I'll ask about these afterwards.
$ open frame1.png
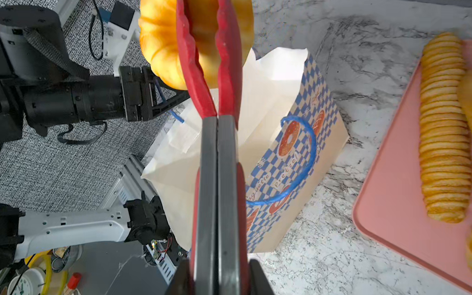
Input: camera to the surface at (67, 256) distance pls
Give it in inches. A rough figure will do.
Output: 31 inches
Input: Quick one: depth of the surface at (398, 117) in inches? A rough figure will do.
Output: 18 inches
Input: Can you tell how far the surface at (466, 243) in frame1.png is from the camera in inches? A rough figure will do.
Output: 15 inches
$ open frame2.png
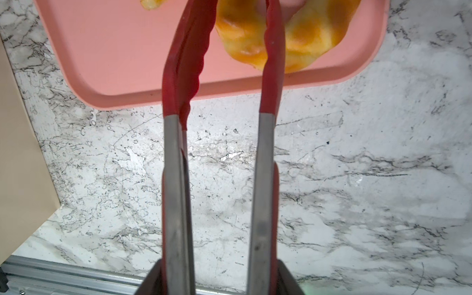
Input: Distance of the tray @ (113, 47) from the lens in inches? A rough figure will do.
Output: 8 inches
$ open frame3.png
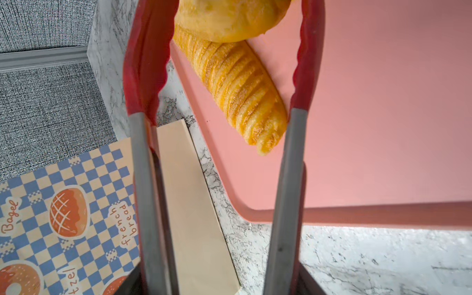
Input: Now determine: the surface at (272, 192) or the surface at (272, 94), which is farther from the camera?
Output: the surface at (272, 192)
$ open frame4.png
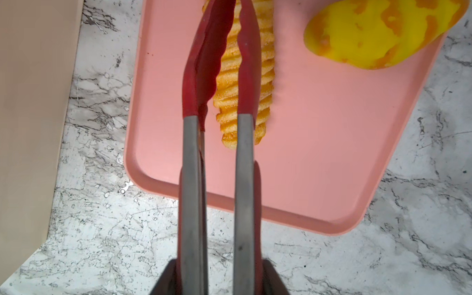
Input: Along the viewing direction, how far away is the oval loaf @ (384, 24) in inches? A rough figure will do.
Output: 7 inches
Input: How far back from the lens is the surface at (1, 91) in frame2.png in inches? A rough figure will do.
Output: 8 inches
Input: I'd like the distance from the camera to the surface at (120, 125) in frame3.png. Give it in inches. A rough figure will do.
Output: 26 inches
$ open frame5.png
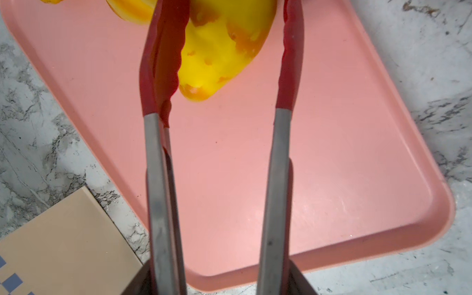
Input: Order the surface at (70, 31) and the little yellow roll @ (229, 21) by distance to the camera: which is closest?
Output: the little yellow roll @ (229, 21)
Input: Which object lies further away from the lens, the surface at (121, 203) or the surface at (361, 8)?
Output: the surface at (121, 203)
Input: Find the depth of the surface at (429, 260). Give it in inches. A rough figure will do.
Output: 8 inches
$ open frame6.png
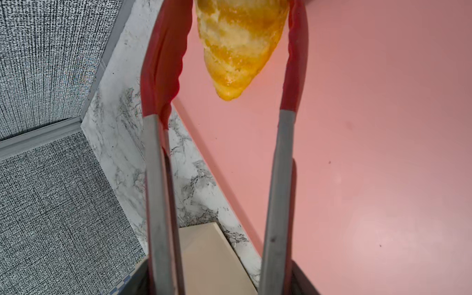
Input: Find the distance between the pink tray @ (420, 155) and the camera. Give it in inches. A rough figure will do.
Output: 6 inches
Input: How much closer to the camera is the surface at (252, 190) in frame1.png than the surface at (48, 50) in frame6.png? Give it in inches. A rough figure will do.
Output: 3 inches
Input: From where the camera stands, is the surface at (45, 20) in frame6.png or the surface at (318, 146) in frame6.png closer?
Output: the surface at (318, 146) in frame6.png
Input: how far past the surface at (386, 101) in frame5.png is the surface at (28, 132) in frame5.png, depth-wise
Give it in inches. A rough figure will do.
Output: 6 inches
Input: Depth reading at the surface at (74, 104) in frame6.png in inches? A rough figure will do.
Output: 24 inches
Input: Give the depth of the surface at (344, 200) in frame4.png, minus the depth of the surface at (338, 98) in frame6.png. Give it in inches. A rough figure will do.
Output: 4 inches
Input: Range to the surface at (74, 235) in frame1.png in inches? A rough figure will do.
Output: 17 inches
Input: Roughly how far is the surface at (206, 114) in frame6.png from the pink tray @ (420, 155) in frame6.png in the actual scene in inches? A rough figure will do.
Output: 7 inches
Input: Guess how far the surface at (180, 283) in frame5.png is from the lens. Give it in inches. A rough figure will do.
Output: 3 inches
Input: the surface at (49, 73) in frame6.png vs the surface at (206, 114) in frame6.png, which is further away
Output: the surface at (49, 73) in frame6.png
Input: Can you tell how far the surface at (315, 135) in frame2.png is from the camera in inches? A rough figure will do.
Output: 9 inches
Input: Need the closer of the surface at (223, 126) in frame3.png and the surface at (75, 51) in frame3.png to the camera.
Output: the surface at (223, 126) in frame3.png
